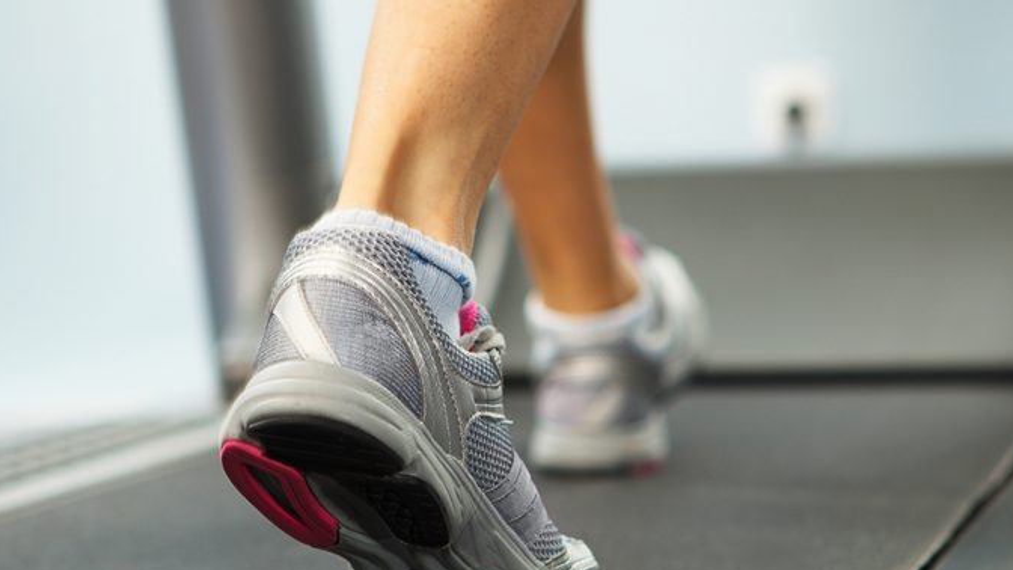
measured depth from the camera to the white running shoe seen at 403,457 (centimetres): 75
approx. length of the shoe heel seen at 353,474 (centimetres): 10
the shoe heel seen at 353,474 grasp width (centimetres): 6
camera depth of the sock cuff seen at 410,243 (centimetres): 79
